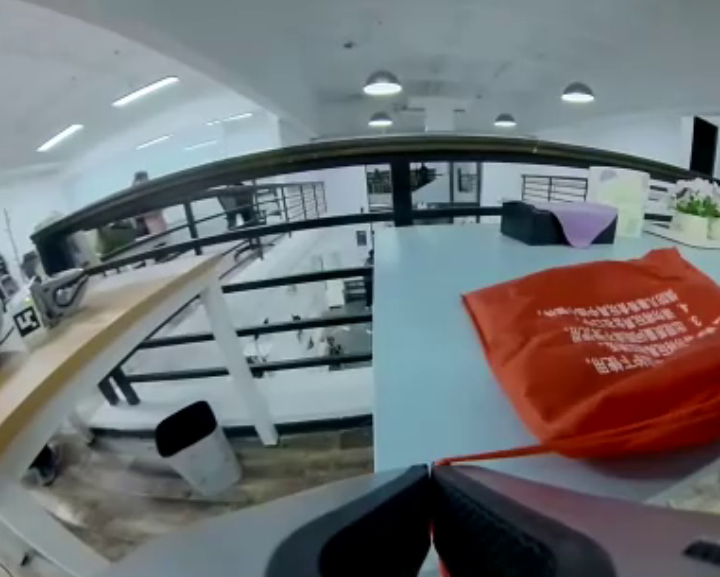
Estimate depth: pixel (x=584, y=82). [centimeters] Looks like 327.4cm.
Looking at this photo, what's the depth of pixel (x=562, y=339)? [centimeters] 16.3cm or so.
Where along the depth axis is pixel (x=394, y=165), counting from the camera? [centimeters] 84.6cm or so.
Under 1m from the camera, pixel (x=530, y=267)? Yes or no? yes
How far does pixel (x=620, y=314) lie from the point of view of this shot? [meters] Looks like 0.181m.
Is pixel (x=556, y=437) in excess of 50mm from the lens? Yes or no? yes
